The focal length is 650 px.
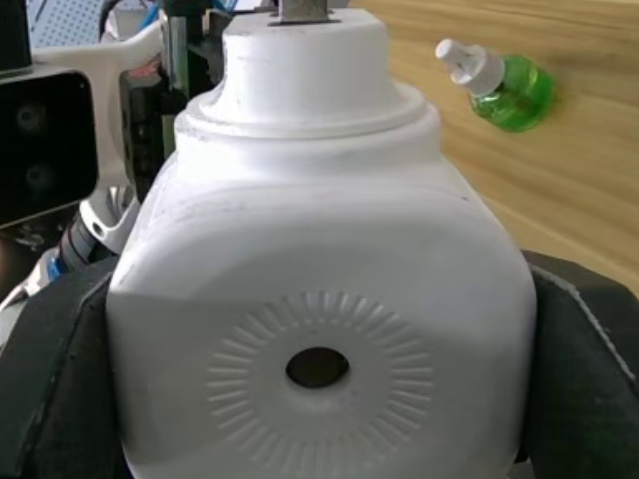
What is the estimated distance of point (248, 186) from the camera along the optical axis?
7.8 cm

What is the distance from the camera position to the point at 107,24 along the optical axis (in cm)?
28.4

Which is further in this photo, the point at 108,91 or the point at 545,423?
the point at 108,91

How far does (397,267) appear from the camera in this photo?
7.8 cm

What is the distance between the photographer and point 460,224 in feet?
0.255

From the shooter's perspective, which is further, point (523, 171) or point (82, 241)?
point (523, 171)

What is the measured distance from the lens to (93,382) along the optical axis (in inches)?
3.04

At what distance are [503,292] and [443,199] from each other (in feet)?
0.044

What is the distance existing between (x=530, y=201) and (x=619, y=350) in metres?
0.344

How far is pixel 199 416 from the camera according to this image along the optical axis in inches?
3.37

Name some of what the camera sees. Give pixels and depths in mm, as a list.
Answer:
- white cap (475, 67): 396 mm

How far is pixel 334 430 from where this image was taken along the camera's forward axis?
0.289 feet

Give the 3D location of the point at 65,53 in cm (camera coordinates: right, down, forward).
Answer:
(-7.8, -5.7, 19.1)

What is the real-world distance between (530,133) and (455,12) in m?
0.156

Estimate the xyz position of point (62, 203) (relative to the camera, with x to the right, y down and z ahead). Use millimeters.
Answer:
(-76, -10, 185)

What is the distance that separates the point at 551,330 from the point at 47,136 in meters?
0.146

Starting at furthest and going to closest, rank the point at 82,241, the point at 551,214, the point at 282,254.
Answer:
the point at 551,214 > the point at 82,241 > the point at 282,254

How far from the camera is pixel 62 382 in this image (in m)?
0.067
